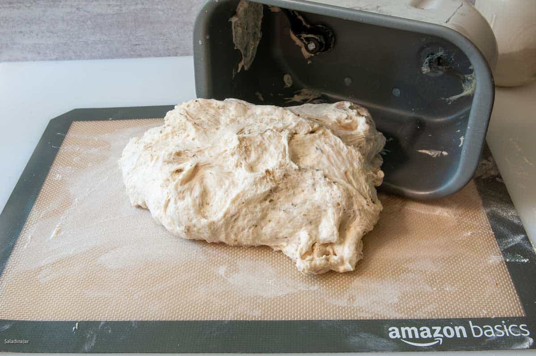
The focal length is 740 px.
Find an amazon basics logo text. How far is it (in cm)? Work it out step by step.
Location: (454, 332)
Opposite edges: (389, 335), (527, 329)
Size in the image = √((527 - 389)² + (335 - 329)²) = 138 px
Actual size ≈ 10.1 cm
Depth = focal length · actual size / size in the image = 740 · 10.1 / 138 = 54.2 cm
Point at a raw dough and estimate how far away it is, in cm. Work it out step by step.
Location: (263, 178)
Opposite edges: (119, 161), (374, 190)
Size in the image = √((374 - 119)² + (190 - 161)²) = 257 px
Actual size ≈ 20.3 cm
Depth = focal length · actual size / size in the image = 740 · 20.3 / 257 = 58.5 cm
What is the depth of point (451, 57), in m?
0.658
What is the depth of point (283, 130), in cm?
59.9
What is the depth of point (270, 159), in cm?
58.4
